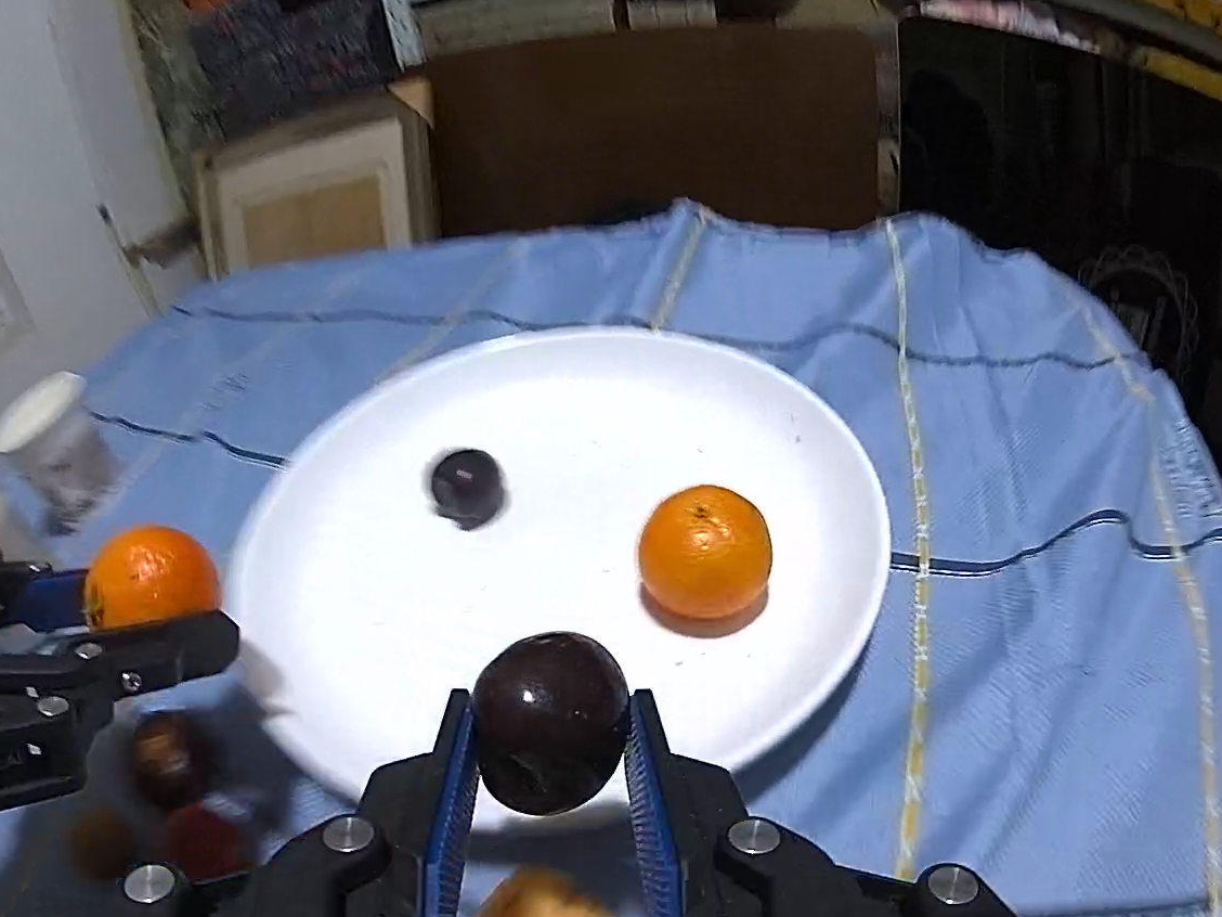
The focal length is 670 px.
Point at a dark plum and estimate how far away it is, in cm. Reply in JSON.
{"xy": [551, 700], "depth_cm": 10.7}
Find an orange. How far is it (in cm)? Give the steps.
Position in the image: (702, 543)
Edge pixels: (705, 485), (705, 619)
Apparent span = 619 - 485 = 134 px
Physical span ~ 4.6 cm
Depth = focal length * physical span / apparent span = 670 * 4.6 / 134 = 23.0 cm
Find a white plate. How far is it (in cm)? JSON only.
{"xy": [365, 607], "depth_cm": 27.0}
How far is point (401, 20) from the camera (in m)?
1.008
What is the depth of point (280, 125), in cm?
122.4
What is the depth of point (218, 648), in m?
0.169
